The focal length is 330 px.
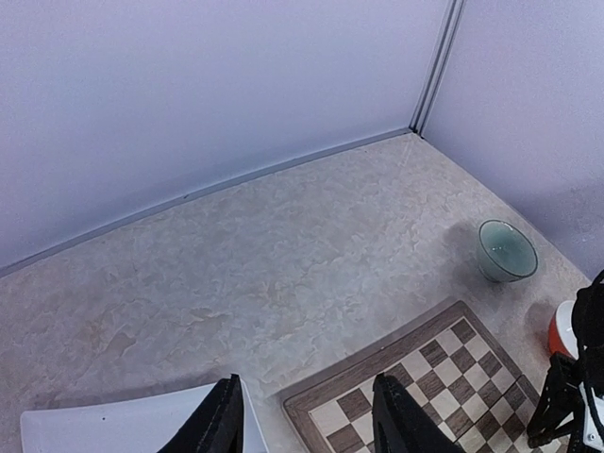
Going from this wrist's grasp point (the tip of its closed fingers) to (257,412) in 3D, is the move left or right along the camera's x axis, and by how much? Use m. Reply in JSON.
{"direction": "left", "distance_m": 0.051}

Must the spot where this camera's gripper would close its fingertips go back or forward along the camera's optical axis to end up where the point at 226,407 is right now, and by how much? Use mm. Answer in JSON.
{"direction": "back", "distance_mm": 19}

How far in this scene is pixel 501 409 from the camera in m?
0.318

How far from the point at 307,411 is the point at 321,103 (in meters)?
0.537

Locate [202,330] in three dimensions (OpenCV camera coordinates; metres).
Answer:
(-0.123, 0.127, 0.383)

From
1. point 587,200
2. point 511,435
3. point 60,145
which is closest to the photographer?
point 511,435

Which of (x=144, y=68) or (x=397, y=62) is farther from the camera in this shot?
(x=397, y=62)

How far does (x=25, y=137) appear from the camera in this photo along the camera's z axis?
0.323 metres

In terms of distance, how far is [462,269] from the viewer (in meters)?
0.506

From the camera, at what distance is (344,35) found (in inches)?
21.22

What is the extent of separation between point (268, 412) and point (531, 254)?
1.558ft

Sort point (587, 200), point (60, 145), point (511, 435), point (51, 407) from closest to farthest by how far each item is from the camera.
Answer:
point (51, 407), point (511, 435), point (60, 145), point (587, 200)

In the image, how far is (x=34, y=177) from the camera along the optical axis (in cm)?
36.6

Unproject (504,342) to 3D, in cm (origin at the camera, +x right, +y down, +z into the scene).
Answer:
(30.0, 17.1, 41.4)

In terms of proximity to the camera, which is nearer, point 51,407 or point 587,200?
point 51,407

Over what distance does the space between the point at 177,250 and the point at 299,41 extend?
1.271 feet

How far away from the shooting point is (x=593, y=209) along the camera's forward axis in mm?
543

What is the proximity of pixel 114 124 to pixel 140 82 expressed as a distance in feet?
0.229

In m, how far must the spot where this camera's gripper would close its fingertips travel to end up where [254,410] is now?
0.280

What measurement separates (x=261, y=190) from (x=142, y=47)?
12.14 inches

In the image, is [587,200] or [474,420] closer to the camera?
[474,420]

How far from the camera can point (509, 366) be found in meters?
0.360

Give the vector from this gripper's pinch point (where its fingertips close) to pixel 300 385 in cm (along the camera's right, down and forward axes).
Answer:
(-0.4, 13.0, 25.8)

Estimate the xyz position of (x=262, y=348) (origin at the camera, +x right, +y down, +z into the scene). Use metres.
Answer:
(-0.048, 0.145, 0.379)

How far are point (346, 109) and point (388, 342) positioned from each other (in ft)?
1.591

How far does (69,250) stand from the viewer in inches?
16.80

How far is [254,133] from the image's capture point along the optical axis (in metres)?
0.578
